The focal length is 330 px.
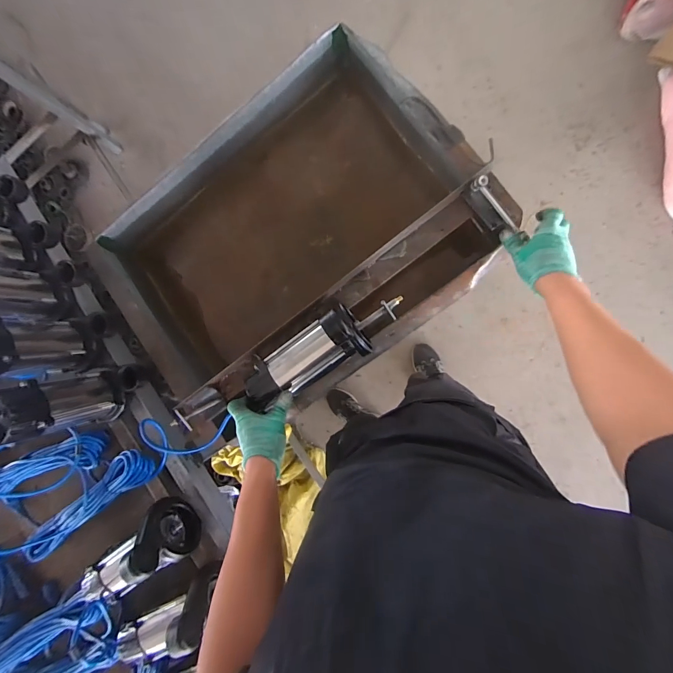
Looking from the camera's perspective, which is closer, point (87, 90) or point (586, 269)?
point (586, 269)

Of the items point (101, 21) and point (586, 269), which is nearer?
point (586, 269)

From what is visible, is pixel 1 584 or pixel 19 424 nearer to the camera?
pixel 19 424

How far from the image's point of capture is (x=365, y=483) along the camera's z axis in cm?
37.8

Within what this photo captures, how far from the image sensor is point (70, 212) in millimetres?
1605

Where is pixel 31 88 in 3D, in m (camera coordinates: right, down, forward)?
(-1.062, -0.865, 1.166)

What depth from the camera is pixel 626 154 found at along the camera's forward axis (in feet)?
4.10

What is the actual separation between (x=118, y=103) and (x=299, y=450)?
1.80 metres

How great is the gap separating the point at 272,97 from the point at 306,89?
0.15 meters

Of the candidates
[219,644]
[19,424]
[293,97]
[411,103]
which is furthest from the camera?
[293,97]

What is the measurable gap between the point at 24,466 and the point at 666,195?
2102mm

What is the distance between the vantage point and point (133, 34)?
1.53 metres

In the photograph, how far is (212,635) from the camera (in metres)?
0.38

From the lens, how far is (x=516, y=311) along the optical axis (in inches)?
48.70

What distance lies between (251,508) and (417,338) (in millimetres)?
1059

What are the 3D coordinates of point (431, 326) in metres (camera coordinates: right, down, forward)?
(0.390, -0.041, 1.375)

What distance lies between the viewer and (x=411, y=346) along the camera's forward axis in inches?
54.64

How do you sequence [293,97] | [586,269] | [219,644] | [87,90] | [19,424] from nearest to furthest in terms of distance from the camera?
[219,644], [19,424], [293,97], [586,269], [87,90]

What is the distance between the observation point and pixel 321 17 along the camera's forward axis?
56.06 inches

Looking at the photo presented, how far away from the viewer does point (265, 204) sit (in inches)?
35.80

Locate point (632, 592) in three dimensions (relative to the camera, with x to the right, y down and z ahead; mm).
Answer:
(156, 135, 177)

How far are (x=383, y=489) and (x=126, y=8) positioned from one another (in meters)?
2.29

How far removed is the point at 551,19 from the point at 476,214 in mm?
1294
